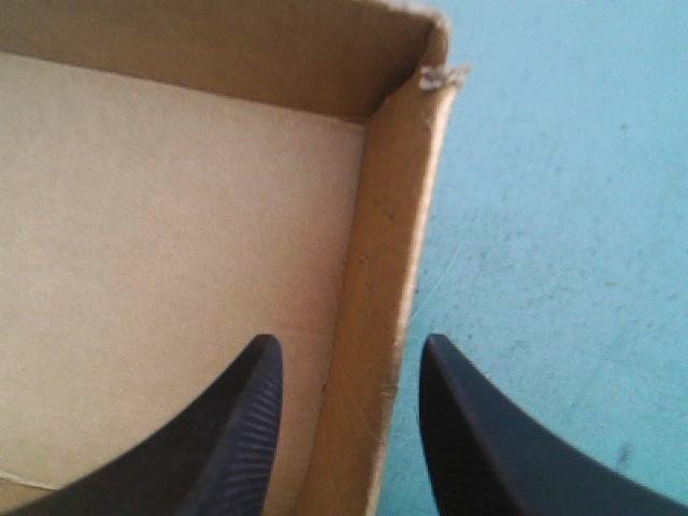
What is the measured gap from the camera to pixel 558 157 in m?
0.235

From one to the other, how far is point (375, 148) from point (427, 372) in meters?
0.112

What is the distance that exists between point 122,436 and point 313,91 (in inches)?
6.50

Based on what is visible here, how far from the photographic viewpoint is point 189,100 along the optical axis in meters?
0.226

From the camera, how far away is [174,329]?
0.229m

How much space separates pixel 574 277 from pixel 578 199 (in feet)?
0.114

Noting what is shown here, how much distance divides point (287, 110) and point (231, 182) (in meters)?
0.039

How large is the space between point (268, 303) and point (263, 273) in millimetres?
13

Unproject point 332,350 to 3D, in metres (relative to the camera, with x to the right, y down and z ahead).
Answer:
(-0.004, 0.051, 0.231)

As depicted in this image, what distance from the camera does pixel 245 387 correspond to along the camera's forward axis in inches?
3.66

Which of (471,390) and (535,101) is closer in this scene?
(471,390)

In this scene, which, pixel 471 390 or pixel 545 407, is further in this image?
pixel 545 407

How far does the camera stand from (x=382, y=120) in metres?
0.197

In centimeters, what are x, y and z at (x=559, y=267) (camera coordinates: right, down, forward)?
(9.6, 1.5, 23.6)

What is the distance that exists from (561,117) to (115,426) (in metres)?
0.234

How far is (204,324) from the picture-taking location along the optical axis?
22.9cm

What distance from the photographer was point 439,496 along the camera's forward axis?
10.3cm

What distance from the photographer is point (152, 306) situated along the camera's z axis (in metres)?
0.228

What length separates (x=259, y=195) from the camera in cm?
22.9

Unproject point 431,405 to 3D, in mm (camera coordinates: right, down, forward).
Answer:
(18, 35, 107)

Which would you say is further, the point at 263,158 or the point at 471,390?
the point at 263,158
